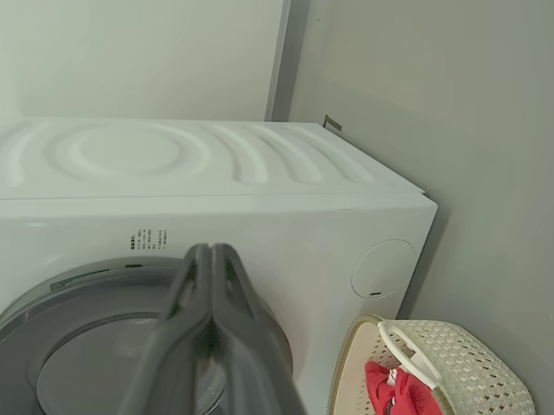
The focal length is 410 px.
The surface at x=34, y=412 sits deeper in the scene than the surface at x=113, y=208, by 8.6 cm.
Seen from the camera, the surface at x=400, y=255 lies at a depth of 64.7 cm.
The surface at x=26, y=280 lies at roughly 46.4 cm from the camera.
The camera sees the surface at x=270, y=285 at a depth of 57.4 cm.
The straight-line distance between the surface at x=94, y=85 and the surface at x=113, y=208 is 67.7 cm.
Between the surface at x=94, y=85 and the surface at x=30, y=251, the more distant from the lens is the surface at x=94, y=85.
